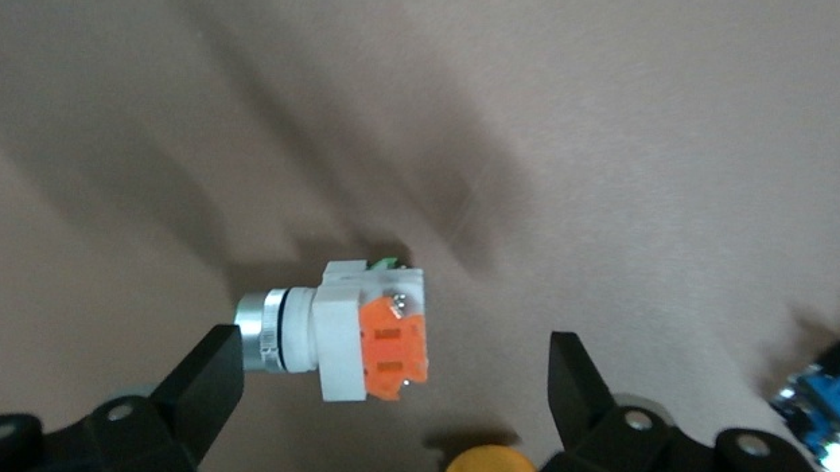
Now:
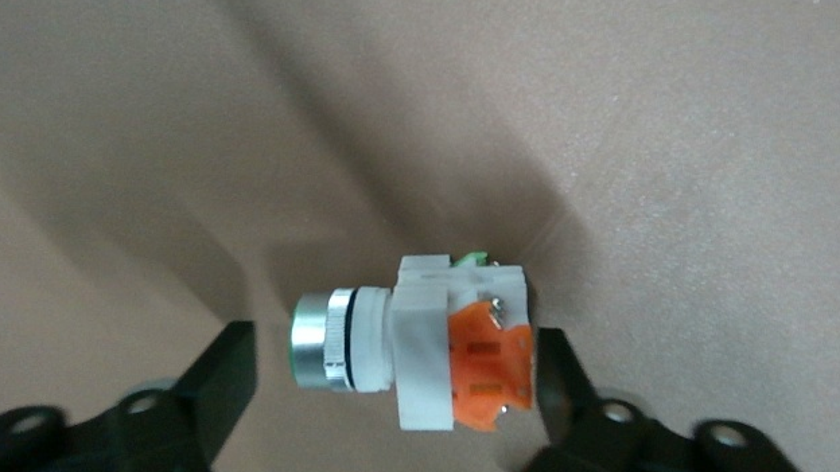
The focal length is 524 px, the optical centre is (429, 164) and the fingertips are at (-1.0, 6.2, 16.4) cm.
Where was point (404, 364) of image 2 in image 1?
[325, 349]
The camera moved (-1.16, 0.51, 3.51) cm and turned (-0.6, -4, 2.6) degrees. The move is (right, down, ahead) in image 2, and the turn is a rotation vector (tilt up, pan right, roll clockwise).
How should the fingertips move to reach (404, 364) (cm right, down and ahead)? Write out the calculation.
Match in image 1: (325, 349)
Lens distortion: small
Without the rotation = (325, 349) rotated by (0.6, 4, -2.6) degrees = (371, 345)
Disparity in x = 371 - 404 = -33 px
Pixels from centre = 371 - 429 = -58 px
Depth = (focal length × move right - pixels from centre × move ahead) / disparity = (524 × (-1.16) - (-58) × 3.51) / (-33) = (-607.84 - (-203.58)) / (-33) = -404.26 / (-33) = 12.3 cm
Right of the camera = (x - centre x) × depth / focal length = (404 - 429) × 12.3 / 524 = -0.6 cm
Down from the camera = (y - centre y) × depth / focal length = (364 - 164) × 12.3 / 524 = 4.7 cm
From the fingertips = (right, down, depth) - fingertips = (-0.6, 4.7, 12.3) - (-1.0, 6.2, 16.4) = (0.4, -1.5, -4.1) cm
Between the fingers? no
